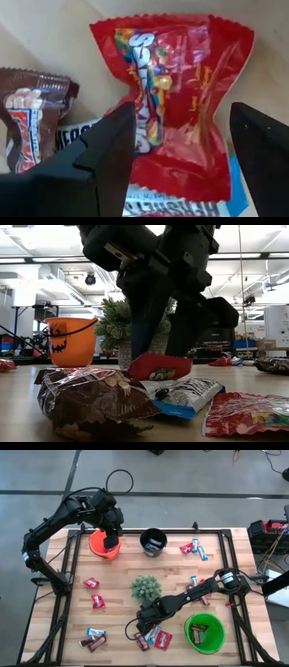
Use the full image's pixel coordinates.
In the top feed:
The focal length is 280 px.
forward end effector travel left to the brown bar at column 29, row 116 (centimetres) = 2.3
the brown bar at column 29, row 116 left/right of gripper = left
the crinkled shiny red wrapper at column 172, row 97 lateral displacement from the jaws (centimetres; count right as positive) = -0.7
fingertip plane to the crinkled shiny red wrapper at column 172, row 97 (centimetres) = 0.6
